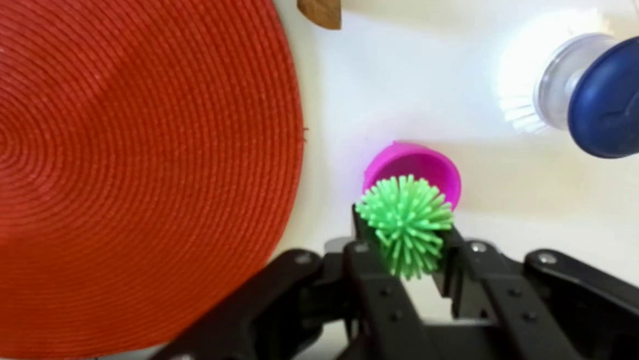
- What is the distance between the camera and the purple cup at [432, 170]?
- About 250 mm from the camera.
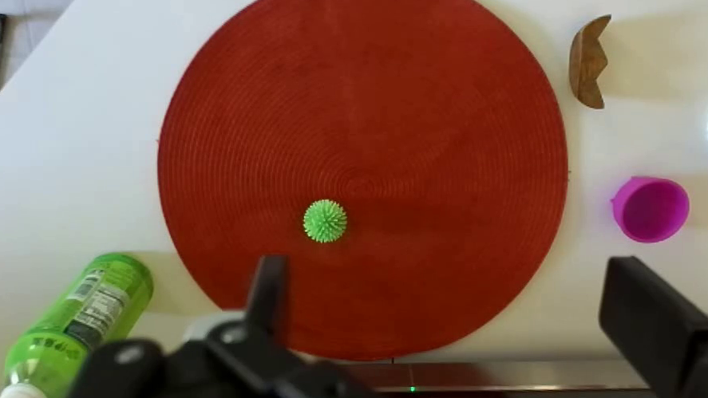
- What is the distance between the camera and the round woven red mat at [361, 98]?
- About 515 mm from the camera.
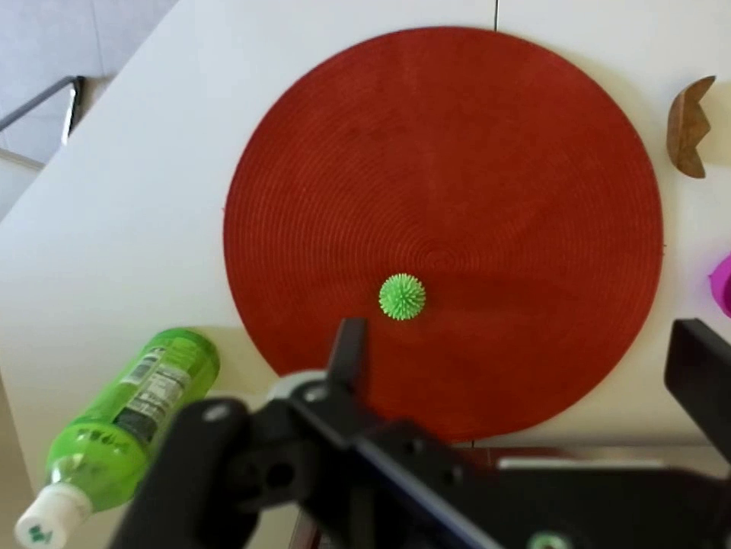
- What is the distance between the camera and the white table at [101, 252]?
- About 514 mm from the camera.
